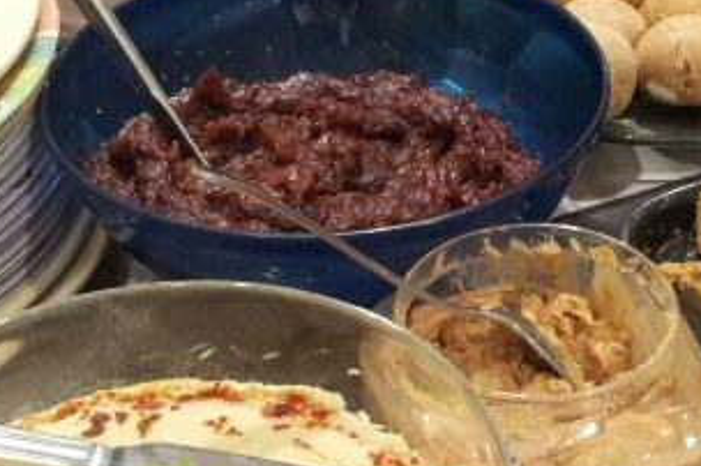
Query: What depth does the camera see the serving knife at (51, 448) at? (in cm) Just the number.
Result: 69.9
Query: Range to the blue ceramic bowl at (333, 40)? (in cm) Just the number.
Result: 96.2
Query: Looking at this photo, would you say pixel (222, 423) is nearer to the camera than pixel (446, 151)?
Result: yes
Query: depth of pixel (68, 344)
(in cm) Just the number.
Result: 75.5
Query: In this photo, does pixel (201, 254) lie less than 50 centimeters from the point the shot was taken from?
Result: no
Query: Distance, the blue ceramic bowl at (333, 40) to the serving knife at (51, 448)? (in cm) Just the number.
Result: 30.6
